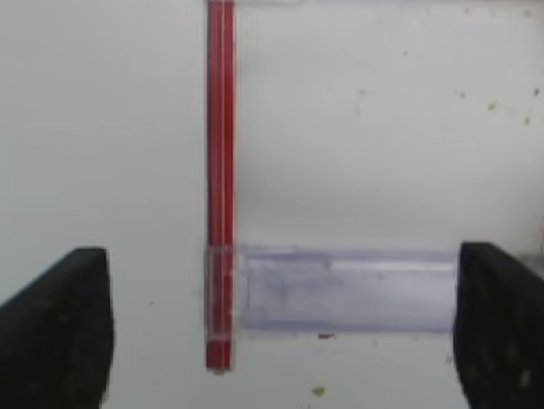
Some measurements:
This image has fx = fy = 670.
Q: Depth reading at the surface at (x=300, y=373)? Tell me briefly.
A: About 29.3 cm.
Q: Which has the larger distance to the camera, the surface at (x=426, y=26) or the surface at (x=54, y=327)? Answer in a sentence.
A: My answer is the surface at (x=426, y=26).
Q: Is the gap between the camera and the surface at (x=526, y=7) smaller than 10 cm?
A: no
Q: Measure the straight-line distance from the surface at (x=535, y=175) to the surface at (x=269, y=142). Tell me briefly.
A: Straight line: 10.6 cm.
Q: Distance from camera to the surface at (x=269, y=142): does it exceed 40 cm?
A: no
